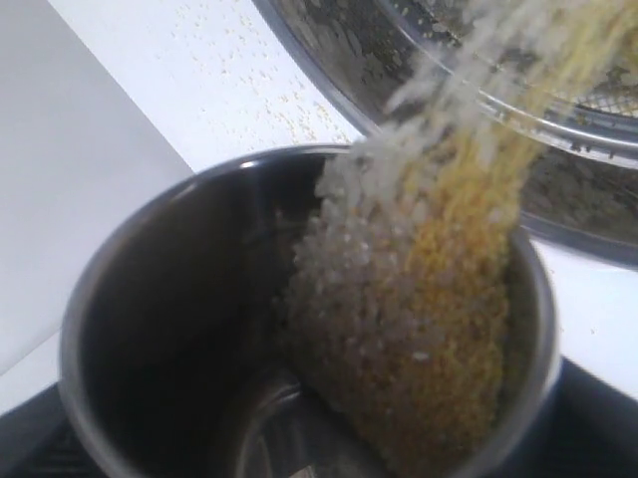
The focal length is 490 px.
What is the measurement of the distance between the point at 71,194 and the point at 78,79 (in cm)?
20.9

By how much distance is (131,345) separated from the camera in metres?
0.10

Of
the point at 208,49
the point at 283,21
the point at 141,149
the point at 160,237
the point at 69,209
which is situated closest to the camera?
the point at 160,237

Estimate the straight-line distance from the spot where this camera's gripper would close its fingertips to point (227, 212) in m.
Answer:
0.04

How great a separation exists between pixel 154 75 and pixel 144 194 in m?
0.52

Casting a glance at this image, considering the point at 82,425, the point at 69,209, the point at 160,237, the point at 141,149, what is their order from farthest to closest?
1. the point at 141,149
2. the point at 69,209
3. the point at 160,237
4. the point at 82,425

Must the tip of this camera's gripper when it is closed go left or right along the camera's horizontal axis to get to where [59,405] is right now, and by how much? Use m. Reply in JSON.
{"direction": "left", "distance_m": 0.038}

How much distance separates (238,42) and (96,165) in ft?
2.21

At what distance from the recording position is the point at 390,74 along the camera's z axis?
0.540 ft

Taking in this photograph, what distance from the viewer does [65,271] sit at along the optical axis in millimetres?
807

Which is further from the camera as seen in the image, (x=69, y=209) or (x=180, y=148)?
(x=69, y=209)

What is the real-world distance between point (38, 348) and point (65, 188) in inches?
10.19

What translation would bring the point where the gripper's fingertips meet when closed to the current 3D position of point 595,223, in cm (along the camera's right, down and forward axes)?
(6.9, -3.0, 0.6)

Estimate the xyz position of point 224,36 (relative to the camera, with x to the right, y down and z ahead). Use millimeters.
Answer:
(-54, -106, 289)

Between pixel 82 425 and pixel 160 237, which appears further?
pixel 160 237

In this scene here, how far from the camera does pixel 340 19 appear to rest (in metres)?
0.16

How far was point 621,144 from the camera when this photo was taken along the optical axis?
14.0cm

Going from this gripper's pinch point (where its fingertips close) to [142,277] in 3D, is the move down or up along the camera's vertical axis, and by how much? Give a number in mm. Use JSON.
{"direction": "up", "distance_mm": 20}

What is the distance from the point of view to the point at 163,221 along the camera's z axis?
0.10 metres

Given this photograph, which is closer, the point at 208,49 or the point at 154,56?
the point at 208,49

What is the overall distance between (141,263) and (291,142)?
22.6 cm

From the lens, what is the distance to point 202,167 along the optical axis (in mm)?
473

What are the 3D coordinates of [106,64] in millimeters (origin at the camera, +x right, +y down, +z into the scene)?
(-204, -148, 478)

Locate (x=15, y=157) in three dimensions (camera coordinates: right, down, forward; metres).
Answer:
(-0.490, -0.096, 0.804)

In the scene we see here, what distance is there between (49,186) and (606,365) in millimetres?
834

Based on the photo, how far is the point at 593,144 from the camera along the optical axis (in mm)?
144

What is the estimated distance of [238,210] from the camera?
10.9 cm
